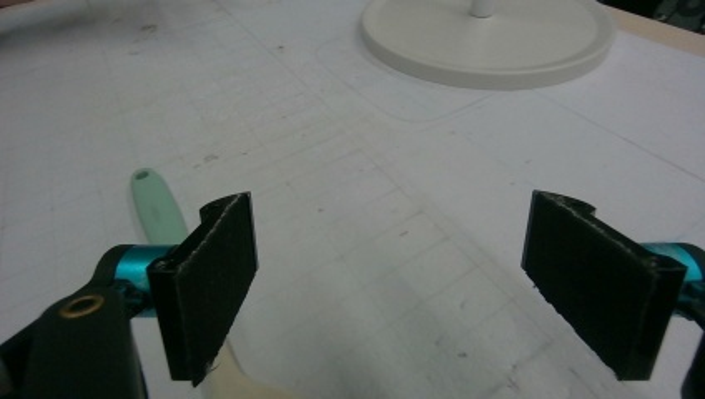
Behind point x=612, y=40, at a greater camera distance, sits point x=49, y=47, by 0.087 metres.
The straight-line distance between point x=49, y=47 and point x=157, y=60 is 0.127 metres.
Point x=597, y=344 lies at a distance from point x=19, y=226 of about 0.255 metres.
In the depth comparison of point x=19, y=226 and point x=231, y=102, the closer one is point x=19, y=226.
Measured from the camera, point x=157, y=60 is 0.314 metres away.
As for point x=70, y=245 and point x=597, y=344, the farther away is point x=70, y=245.
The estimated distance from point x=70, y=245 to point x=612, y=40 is 0.365 metres.
